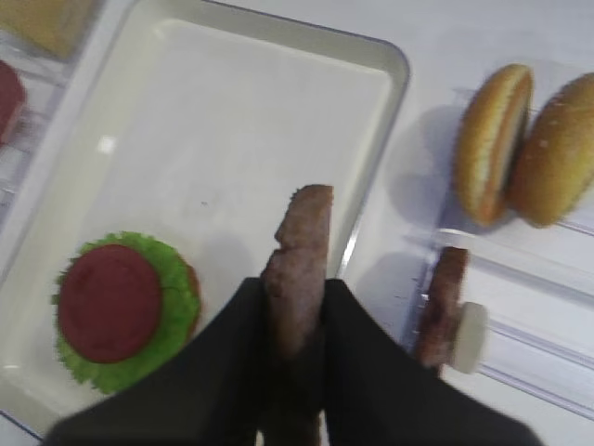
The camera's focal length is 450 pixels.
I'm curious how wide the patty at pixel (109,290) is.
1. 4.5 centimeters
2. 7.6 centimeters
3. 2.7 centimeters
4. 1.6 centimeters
2
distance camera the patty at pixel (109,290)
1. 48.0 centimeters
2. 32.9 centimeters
2
